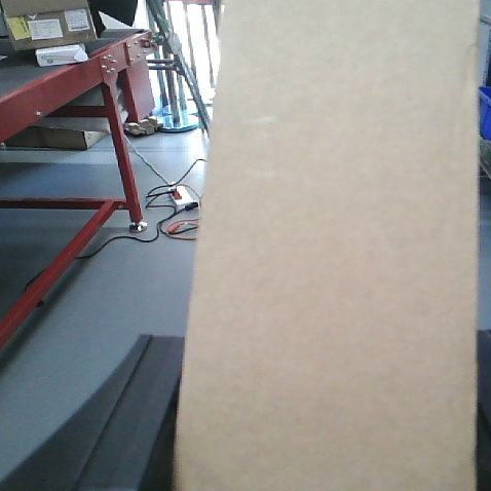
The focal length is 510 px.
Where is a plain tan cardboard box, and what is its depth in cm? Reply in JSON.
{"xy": [330, 372], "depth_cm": 7.8}
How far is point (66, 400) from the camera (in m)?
1.490
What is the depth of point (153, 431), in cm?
7.5
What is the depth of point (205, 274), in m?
0.081
